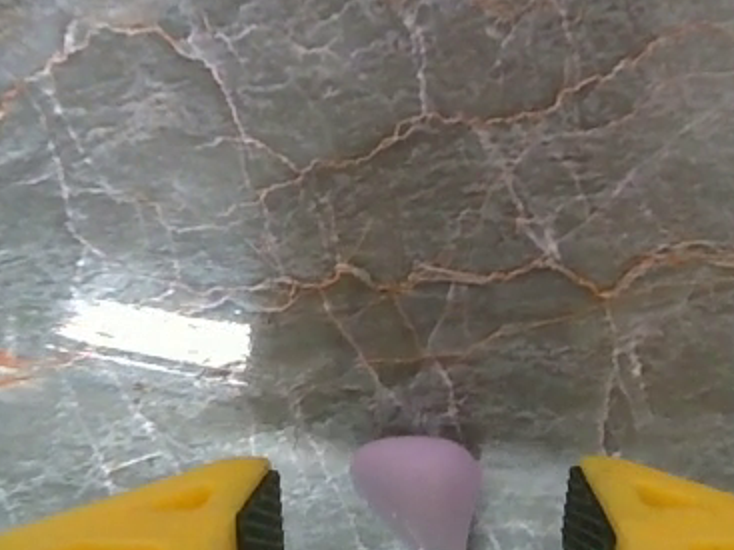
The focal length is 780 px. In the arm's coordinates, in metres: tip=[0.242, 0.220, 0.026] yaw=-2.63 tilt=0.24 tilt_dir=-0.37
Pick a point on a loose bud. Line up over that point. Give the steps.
Loose bud: pixel (417, 495)
Where the gripper would land: (431, 457)
Offset right in the picture ≈ -0.002 m
Offset up in the picture ≈ -0.004 m
Picture right, in the arm's axes = (cos(yaw), sin(yaw)) = (cos(-2.63), sin(-2.63)) = (-0.872, -0.490)
Picture up, in the arm's axes = (-sin(yaw), cos(yaw)) = (0.490, -0.872)
Move = offset right · picture right + offset up · picture up = -0.002 · (-0.872, -0.490) + (-0.004) · (0.490, -0.872) = (0.000, 0.004) m
Goal = tip + move = (0.242, 0.220) + (0.000, 0.004) = (0.242, 0.224) m
Distance to move = √(0.000² + 0.004²) = 0.004 m
Already lined up (within 0.02 m)? 0.004 < 0.02, so yes
